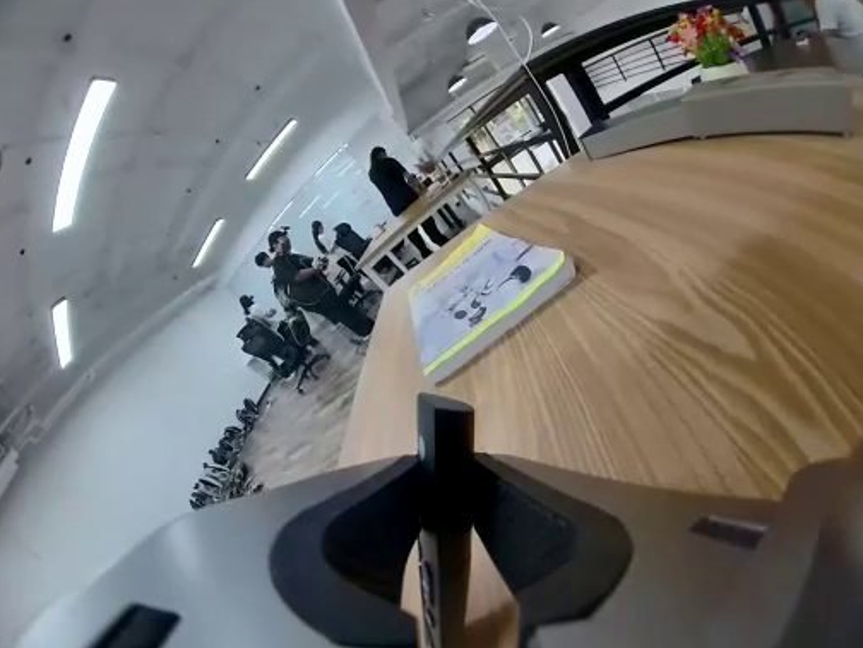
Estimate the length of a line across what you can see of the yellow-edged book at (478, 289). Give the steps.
Physical size: about 18.7 cm
Opposite edges: (416, 337), (536, 245)
Size in pixels = sqrt((536 - 416)^2 + (337 - 245)^2) = 151 px
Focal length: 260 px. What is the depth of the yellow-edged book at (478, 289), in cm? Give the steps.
Distance from the camera = focal length * physical size / size in pixels = 260 * 18.7 / 151 = 32.2 cm
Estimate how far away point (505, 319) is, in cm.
24.3
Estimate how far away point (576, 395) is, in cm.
16.1
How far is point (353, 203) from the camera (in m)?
4.697
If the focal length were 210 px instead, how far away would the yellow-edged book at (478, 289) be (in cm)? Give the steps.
Distance from the camera = focal length * physical size / size in pixels = 210 * 18.7 / 151 = 26.0 cm
